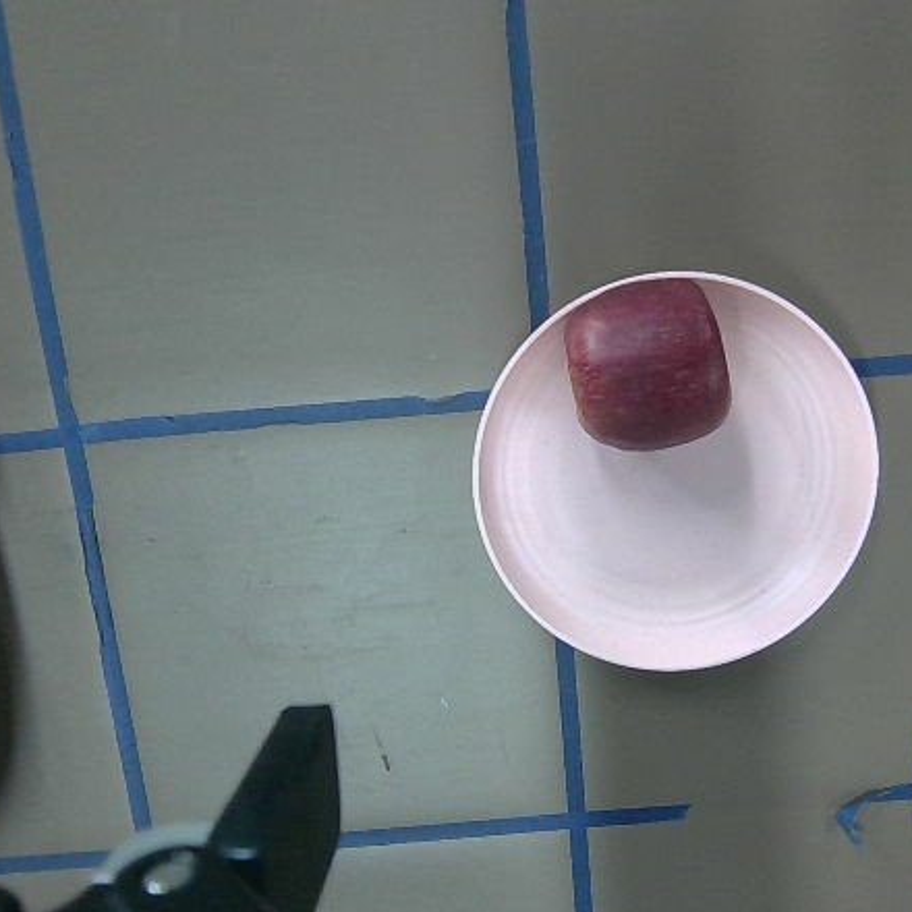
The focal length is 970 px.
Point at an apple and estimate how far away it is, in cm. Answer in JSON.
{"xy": [647, 363], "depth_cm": 40.0}
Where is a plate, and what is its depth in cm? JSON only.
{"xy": [678, 558], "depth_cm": 49.7}
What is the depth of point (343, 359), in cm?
47.8
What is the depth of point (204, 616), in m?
0.51
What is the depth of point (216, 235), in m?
0.46
